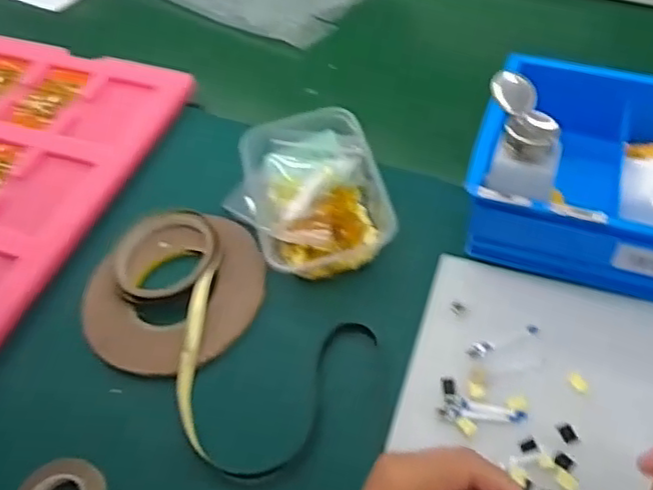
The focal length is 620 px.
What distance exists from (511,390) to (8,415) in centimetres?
40.7

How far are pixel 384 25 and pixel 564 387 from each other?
61.6cm

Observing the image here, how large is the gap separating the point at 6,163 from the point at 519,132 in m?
0.535

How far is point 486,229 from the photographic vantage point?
1.689 feet

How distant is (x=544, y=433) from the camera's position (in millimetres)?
446

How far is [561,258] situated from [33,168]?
0.530 meters

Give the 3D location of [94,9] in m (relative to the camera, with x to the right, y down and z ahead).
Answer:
(-0.318, -0.330, 0.872)

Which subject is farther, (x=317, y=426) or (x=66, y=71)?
(x=66, y=71)

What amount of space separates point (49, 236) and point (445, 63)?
601 millimetres

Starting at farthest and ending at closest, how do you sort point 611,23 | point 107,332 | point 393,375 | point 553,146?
point 611,23
point 107,332
point 393,375
point 553,146

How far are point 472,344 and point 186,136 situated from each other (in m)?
0.399

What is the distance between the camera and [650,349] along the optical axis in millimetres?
461

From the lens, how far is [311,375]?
50.8 centimetres

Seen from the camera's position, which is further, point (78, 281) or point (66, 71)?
point (66, 71)

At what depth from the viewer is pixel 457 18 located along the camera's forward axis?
88.5 cm

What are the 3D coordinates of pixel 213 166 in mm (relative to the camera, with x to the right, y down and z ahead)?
(-127, -94, 733)

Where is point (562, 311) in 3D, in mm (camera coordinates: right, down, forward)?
(195, 55, 495)

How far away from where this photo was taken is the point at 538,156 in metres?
0.454

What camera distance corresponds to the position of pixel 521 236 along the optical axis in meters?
0.507

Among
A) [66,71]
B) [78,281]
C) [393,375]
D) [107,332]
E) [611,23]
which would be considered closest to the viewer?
[393,375]

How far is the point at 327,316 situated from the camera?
53.0 centimetres

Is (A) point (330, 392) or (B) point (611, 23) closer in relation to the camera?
(A) point (330, 392)

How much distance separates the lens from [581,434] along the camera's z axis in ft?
1.452
